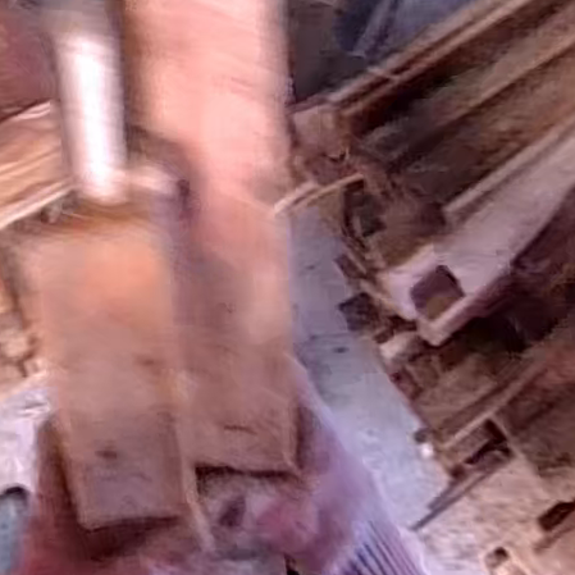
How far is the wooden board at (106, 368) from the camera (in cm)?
35.1
